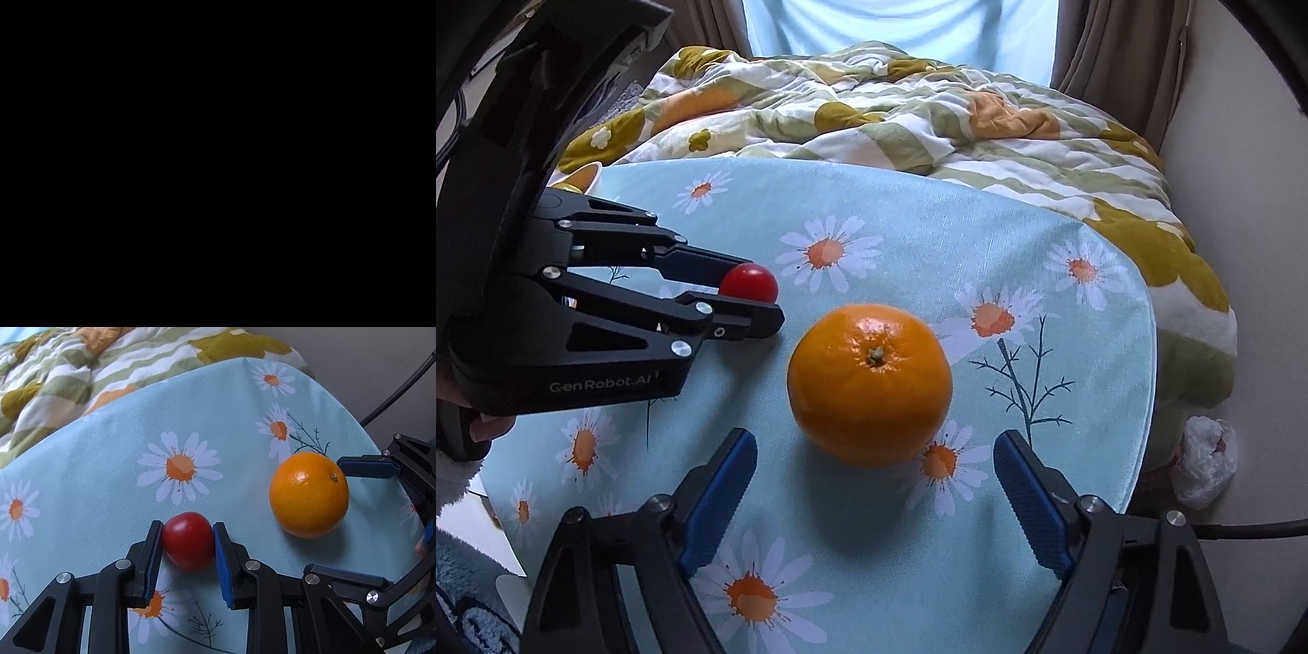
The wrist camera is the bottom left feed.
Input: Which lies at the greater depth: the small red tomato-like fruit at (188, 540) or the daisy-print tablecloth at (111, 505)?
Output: The daisy-print tablecloth is farther.
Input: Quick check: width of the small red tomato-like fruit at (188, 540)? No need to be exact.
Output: I'd say 3 cm.
